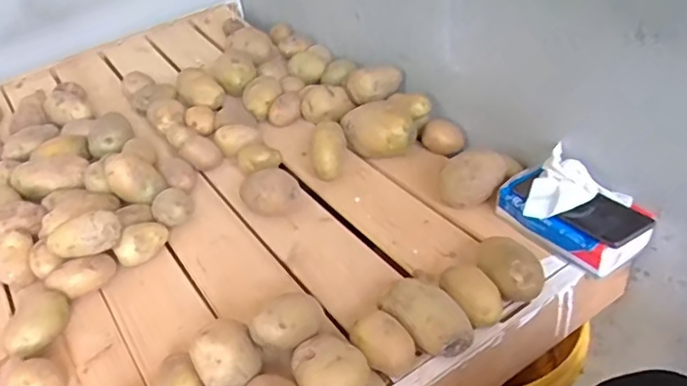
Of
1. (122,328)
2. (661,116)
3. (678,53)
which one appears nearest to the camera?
(678,53)

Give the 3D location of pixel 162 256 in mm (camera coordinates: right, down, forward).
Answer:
(-240, 84, 755)

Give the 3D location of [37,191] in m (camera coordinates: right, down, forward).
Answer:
(-0.452, -0.002, 0.840)

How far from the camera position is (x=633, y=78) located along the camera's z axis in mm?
603

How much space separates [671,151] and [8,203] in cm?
83.1

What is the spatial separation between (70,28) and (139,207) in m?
0.70

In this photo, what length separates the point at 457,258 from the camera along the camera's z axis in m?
0.68

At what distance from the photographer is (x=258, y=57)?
110.8cm

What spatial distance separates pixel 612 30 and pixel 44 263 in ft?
2.33

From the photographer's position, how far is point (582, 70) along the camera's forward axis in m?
0.67

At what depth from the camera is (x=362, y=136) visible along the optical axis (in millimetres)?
839

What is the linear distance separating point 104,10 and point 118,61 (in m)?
0.18

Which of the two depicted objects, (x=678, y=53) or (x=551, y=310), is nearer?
(x=678, y=53)

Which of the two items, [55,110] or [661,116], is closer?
[661,116]

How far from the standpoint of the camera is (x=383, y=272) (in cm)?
67.7

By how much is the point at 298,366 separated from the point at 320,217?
0.26 metres

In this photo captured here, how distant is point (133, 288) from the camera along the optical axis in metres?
0.71

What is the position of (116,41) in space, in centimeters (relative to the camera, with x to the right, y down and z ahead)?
(-50.6, -33.9, 126.8)

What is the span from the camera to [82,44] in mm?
1287

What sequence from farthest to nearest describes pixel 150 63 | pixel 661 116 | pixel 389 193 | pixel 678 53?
pixel 150 63
pixel 389 193
pixel 661 116
pixel 678 53

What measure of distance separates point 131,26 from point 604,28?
1083 mm

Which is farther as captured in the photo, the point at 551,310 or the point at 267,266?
the point at 267,266

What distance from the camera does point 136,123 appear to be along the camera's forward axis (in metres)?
1.04
